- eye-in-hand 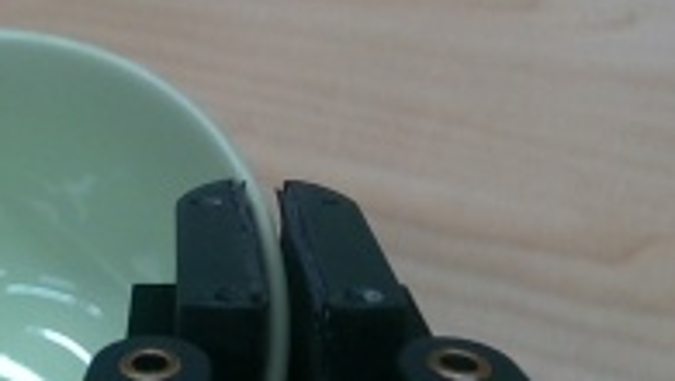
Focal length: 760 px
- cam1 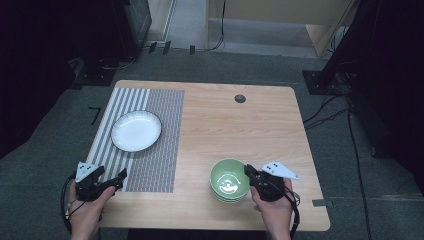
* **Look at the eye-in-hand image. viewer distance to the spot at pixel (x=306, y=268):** 8.5 cm
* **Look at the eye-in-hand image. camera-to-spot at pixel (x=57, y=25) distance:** 29.7 cm
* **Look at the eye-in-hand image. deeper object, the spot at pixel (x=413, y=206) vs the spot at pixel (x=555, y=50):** the spot at pixel (x=555, y=50)
